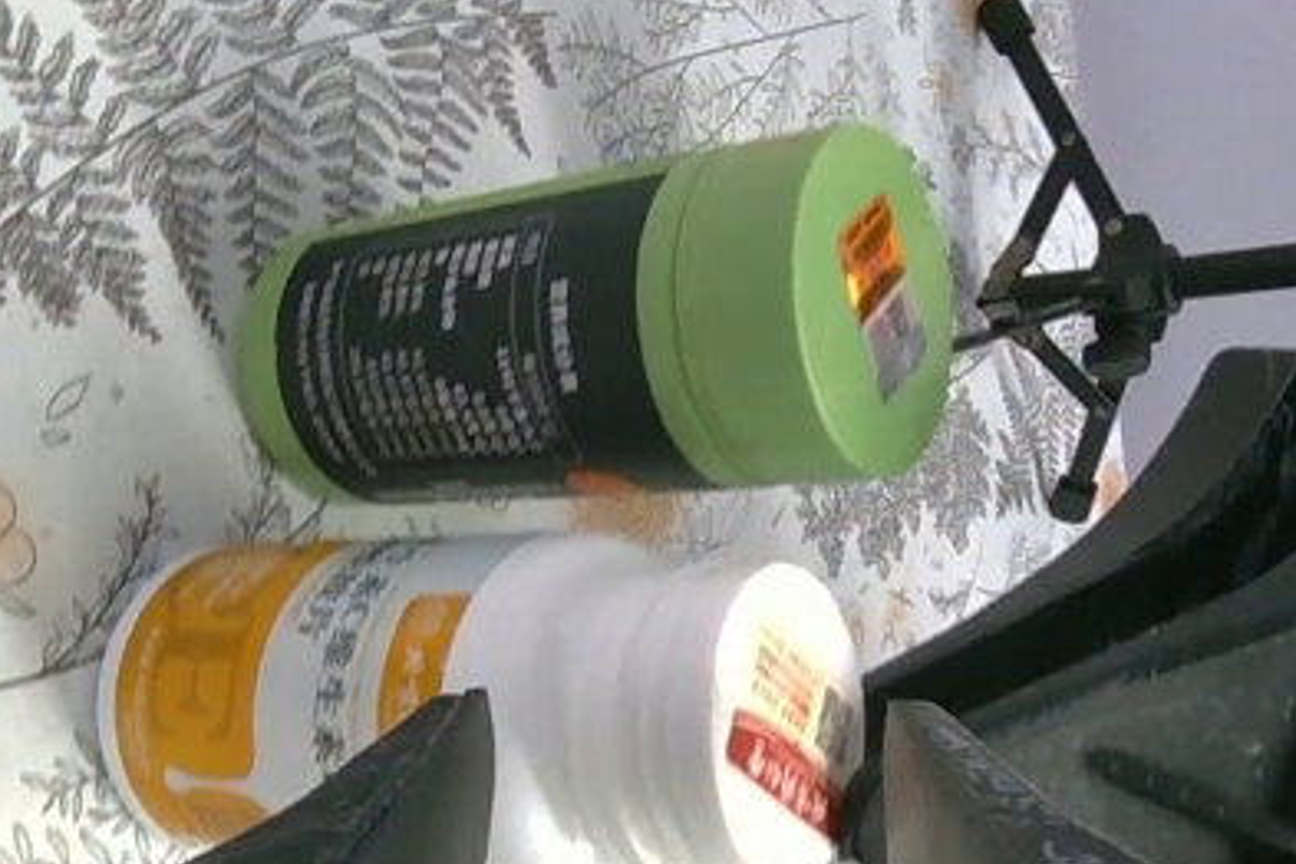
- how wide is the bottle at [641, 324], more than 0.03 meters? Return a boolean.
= True
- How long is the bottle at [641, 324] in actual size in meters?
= 0.114
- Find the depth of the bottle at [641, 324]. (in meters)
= 0.189
